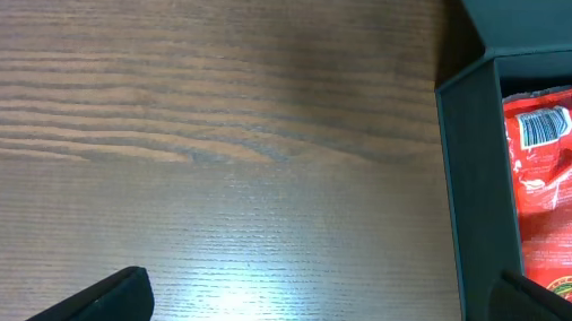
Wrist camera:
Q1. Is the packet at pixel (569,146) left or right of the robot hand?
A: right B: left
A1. A

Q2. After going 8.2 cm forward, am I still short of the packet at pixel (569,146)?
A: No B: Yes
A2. B

